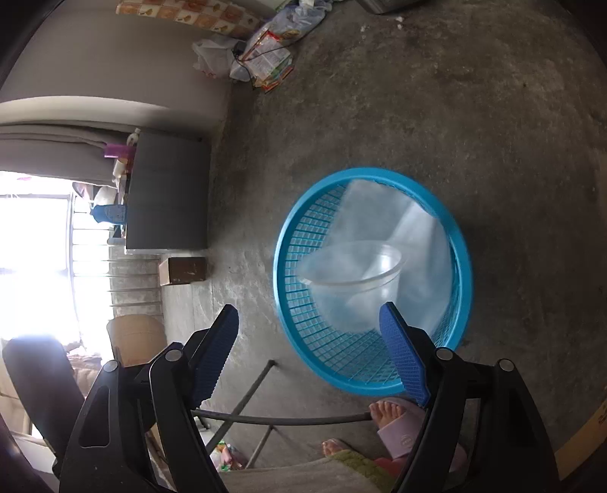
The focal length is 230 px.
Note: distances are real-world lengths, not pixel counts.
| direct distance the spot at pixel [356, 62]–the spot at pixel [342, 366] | 656 millimeters |
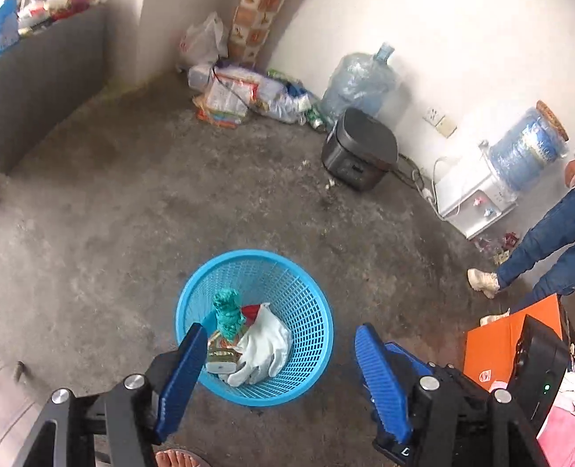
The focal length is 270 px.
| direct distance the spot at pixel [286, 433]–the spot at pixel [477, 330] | 824 millimeters |
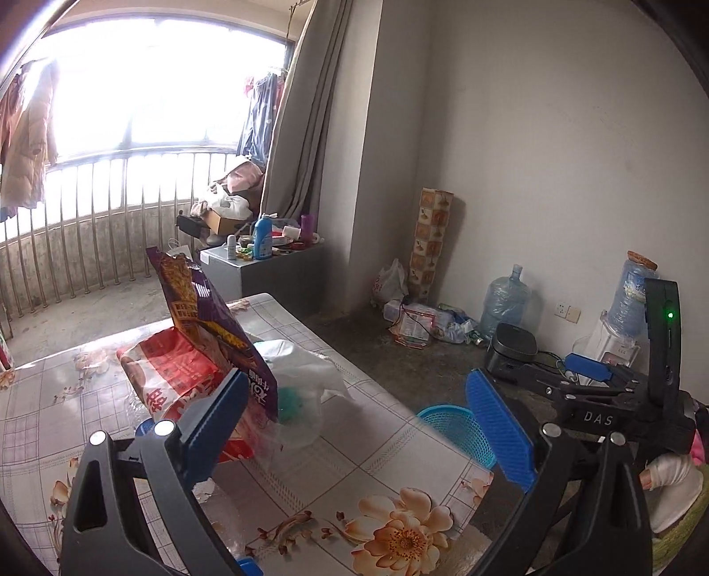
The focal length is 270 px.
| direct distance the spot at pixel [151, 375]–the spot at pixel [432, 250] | 1579 millimeters |
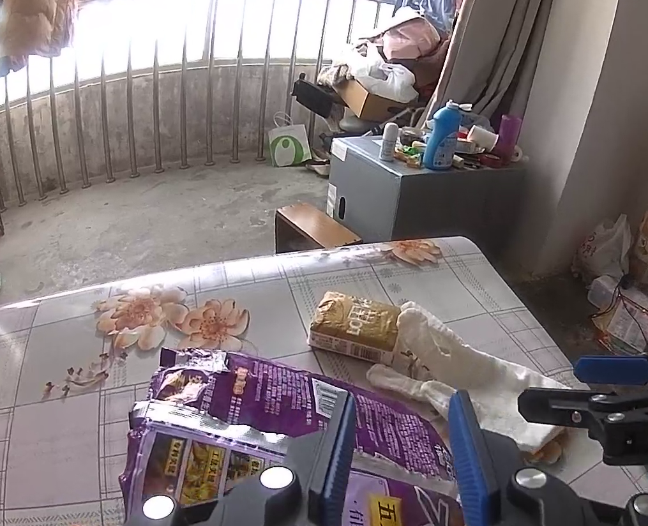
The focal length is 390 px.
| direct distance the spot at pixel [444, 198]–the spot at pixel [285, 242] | 480 millimeters |
